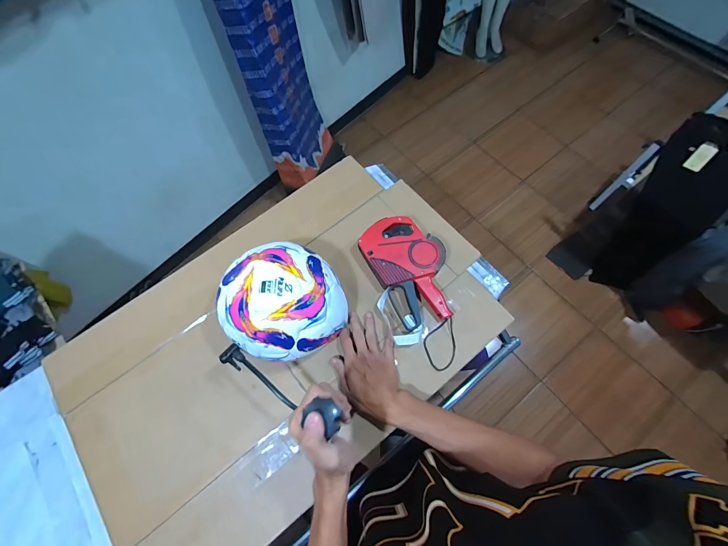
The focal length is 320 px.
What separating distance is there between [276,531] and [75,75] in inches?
65.67

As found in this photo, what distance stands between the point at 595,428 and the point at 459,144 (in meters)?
1.769

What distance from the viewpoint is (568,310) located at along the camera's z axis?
1.637m

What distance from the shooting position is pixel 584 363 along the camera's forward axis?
1689 millimetres

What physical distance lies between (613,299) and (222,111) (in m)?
2.118

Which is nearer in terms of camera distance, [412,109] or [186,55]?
[186,55]

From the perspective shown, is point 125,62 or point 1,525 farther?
point 125,62

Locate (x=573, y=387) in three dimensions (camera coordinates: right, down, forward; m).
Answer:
(1.157, 0.629, 1.776)

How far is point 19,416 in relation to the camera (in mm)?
575

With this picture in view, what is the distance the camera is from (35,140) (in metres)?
1.227

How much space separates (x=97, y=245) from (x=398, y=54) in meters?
2.022

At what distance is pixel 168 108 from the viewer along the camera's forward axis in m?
1.466

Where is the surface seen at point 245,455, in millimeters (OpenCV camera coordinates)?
(-199, 306, 541)

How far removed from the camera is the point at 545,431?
1468mm

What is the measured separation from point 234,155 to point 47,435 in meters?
1.474

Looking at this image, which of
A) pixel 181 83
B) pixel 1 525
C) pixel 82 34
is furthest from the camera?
pixel 181 83

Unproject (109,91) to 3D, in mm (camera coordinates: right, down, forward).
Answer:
(-1039, -744, 1316)

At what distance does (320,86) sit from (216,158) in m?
0.673

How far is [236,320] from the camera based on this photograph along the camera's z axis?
1.575 feet

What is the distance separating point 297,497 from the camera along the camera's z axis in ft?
1.687

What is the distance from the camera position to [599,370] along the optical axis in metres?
1.639

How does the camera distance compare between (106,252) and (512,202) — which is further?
(512,202)

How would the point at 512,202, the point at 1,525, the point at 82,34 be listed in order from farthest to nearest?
1. the point at 512,202
2. the point at 82,34
3. the point at 1,525
